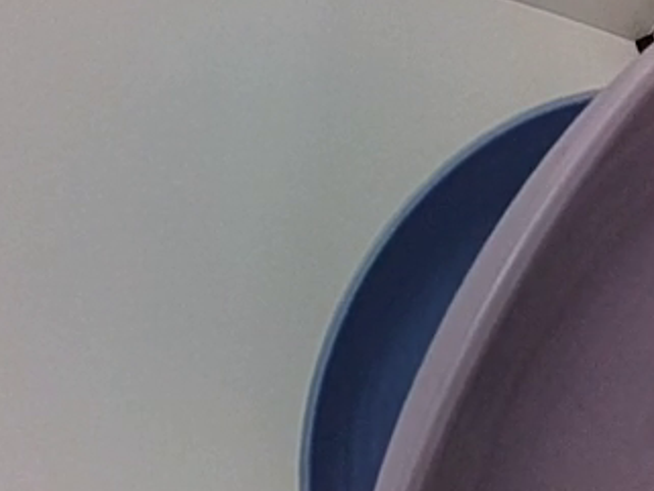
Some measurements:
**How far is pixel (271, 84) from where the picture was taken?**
Approximately 0.583 m

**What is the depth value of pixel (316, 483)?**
Approximately 0.164 m

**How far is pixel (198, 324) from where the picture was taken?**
Approximately 0.445 m

